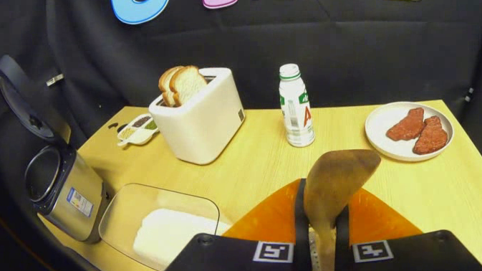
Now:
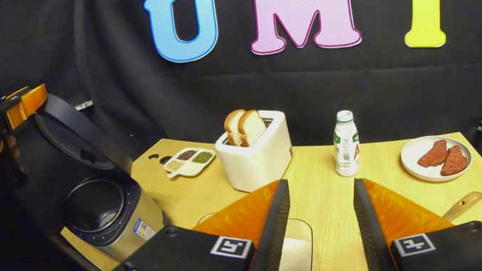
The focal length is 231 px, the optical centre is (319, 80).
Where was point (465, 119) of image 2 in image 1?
[450, 86]
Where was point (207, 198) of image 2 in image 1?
[150, 168]
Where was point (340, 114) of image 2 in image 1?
[283, 68]
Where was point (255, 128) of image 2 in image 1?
[191, 87]
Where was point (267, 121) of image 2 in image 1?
[209, 79]
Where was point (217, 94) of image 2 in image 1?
[171, 54]
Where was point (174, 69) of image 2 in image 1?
[132, 33]
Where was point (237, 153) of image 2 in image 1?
[168, 114]
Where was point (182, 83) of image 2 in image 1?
[139, 46]
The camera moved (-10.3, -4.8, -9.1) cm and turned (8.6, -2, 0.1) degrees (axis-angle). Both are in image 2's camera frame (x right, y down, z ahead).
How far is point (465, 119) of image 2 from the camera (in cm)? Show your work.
Match in image 1: (450, 86)
Lens distortion: too large to triangulate
Depth: about 84.7 cm
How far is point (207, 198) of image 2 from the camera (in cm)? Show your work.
Match in image 1: (150, 168)
Lens distortion: too large to triangulate
Depth: about 47.0 cm
